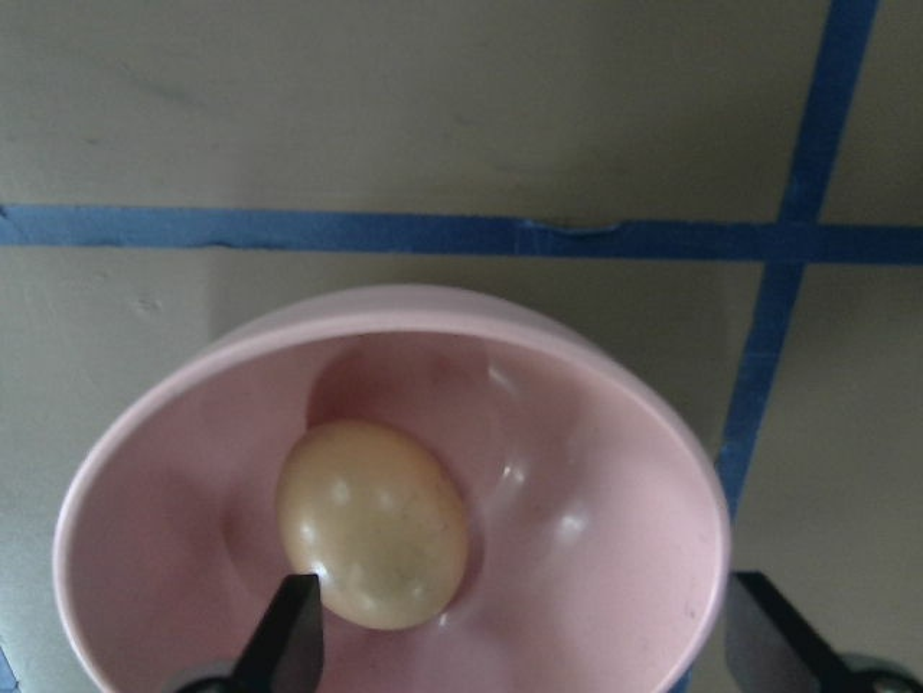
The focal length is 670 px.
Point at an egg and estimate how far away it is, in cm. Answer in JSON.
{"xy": [369, 511], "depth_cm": 16.1}
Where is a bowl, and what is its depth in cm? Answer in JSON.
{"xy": [592, 591], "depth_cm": 16.7}
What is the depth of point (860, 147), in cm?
14.7
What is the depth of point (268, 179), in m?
0.15
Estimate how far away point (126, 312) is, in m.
0.17
